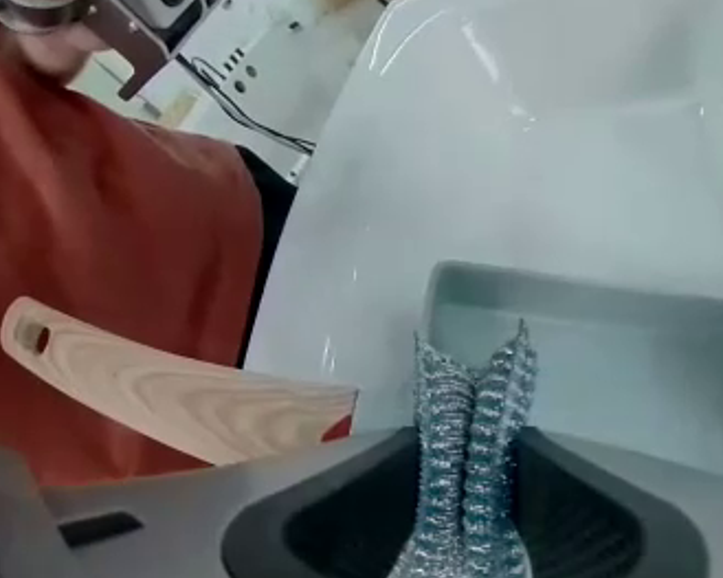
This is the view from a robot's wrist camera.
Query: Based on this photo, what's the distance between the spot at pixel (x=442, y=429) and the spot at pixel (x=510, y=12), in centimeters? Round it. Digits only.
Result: 28
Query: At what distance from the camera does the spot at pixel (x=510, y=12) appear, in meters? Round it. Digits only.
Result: 0.19
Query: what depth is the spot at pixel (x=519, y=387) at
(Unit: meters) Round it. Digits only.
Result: 0.10
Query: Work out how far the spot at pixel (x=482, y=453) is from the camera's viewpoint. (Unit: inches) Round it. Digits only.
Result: 4
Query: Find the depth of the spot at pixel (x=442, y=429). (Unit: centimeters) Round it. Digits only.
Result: 10
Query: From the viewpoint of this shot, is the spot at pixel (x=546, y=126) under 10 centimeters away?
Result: no
